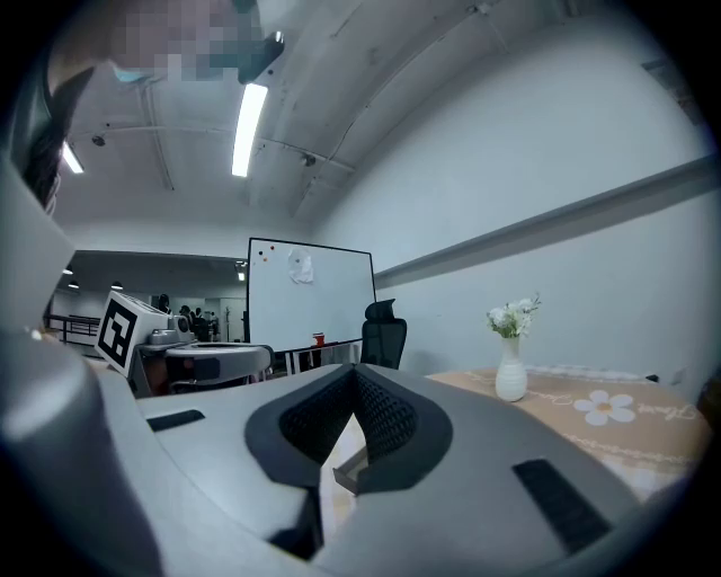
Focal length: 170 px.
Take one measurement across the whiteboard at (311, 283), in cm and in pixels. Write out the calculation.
True size ≈ 84.4 cm
Edge pixels: (311, 246), (311, 345)
Apparent size = 345 - 246 = 99 px
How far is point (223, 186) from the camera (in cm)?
232.0
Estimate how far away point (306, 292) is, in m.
1.370
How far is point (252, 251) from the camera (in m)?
1.178
